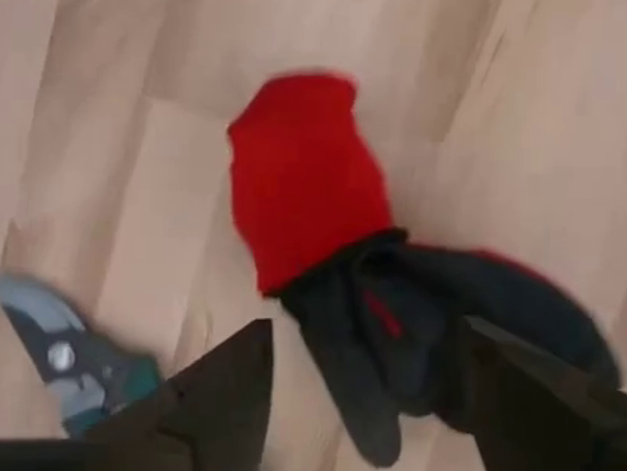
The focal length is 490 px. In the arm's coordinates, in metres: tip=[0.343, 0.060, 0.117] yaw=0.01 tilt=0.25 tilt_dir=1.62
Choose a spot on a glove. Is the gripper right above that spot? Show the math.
Glove: pixel (374, 291)
Where the gripper would land: (351, 283)
Offset right in the picture ≈ 0.009 m
Offset up in the picture ≈ -0.003 m
Picture right, in the arm's axes = (cos(yaw), sin(yaw)) = (cos(0.01), sin(0.01)) = (1.000, 0.010)
Picture up, in the arm's axes = (-sin(yaw), cos(yaw)) = (-0.010, 1.000)
Move = offset right * picture right + offset up * picture up = 0.009 * (1.000, 0.010) + (-0.003) * (-0.010, 1.000) = (0.009, -0.003) m
Target = tip + move = (0.343, 0.060) + (0.009, -0.003) = (0.352, 0.057) m
Length of the move = sqrt(0.009^2 + (-0.003)^2) = 0.009 m
Lined up (within 0.02 m)? 0.009 < 0.02, so yes
